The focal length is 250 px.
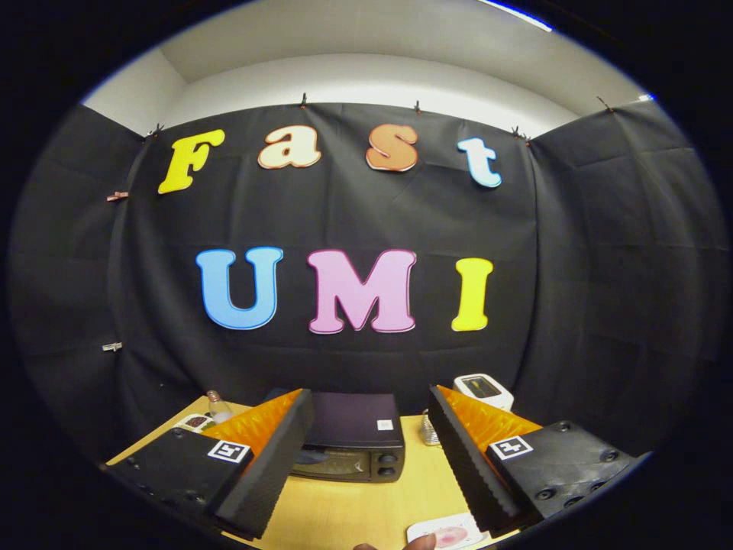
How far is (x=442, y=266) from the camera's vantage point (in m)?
0.86

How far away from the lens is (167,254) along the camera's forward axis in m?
0.75

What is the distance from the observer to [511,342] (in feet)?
2.94

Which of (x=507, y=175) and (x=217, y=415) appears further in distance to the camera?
(x=507, y=175)

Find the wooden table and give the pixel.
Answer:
(351, 512)

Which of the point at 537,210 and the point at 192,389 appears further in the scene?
the point at 537,210

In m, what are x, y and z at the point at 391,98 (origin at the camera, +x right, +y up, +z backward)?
(0.110, 0.981, -0.907)

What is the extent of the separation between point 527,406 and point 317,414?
998mm

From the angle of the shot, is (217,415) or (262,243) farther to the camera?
(262,243)

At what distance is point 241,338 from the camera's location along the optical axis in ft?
2.53

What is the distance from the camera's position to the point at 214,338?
75.9 cm

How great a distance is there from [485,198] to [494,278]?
37.5 centimetres

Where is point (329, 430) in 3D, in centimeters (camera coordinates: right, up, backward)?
(-7.6, -35.2, -40.2)

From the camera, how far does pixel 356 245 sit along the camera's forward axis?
83.4 cm

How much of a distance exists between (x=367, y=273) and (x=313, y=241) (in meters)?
0.22

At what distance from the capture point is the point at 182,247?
2.489ft

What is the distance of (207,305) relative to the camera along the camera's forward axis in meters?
0.76

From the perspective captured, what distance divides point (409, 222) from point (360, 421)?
72.3cm

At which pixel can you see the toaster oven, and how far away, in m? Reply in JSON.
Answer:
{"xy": [351, 444], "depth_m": 0.357}
